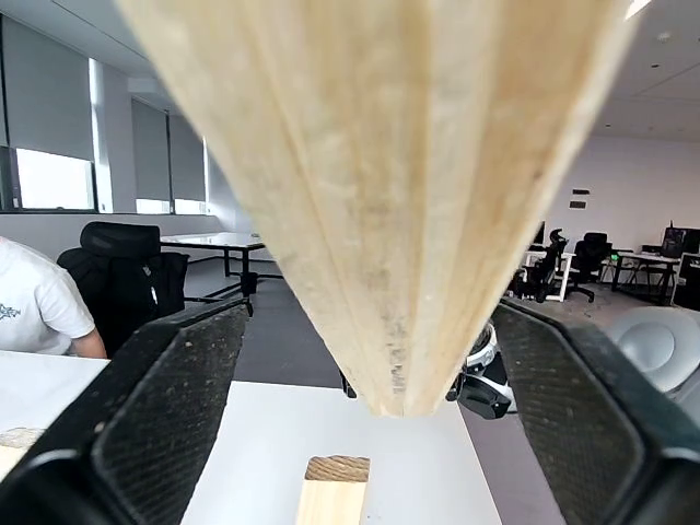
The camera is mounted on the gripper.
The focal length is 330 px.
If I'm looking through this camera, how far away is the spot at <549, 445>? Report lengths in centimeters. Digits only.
6.6
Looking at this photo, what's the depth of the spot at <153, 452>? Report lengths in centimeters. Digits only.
5.5
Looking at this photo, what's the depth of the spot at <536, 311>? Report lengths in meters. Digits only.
0.079
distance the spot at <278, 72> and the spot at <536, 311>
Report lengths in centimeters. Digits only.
7.3
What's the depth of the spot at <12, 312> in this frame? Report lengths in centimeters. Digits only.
84.4
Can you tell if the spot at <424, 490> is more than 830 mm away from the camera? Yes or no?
No
